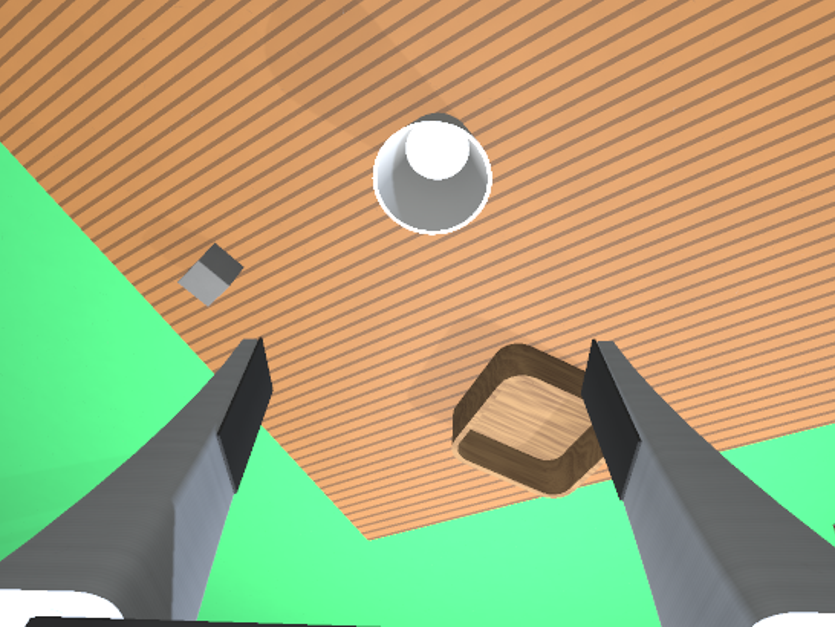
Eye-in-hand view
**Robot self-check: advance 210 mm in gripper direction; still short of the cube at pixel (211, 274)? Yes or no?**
Yes.

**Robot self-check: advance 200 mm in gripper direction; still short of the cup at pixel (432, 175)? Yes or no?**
Yes.

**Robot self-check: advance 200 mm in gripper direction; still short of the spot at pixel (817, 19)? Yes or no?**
Yes.

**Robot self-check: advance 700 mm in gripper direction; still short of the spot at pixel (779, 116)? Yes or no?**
No.

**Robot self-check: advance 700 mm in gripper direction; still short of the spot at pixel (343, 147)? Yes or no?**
No.

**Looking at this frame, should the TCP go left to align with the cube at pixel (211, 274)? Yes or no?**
Yes.

